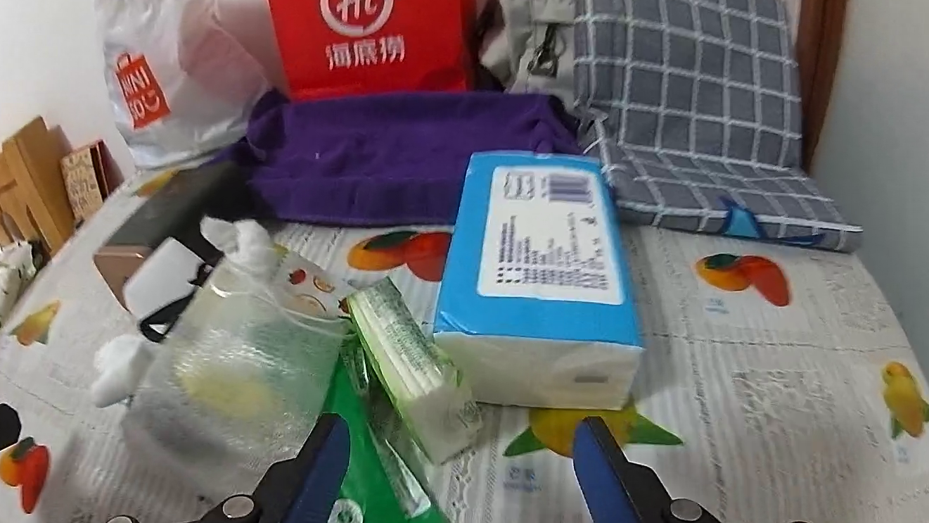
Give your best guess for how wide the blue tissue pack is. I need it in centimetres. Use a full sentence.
The blue tissue pack is roughly 8.6 cm across.
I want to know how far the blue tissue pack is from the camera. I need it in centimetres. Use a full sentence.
The z-distance from the camera to the blue tissue pack is 18.1 cm.
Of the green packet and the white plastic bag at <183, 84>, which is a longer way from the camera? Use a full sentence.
Between the green packet and the white plastic bag at <183, 84>, the greater distance from the camera belongs to the white plastic bag.
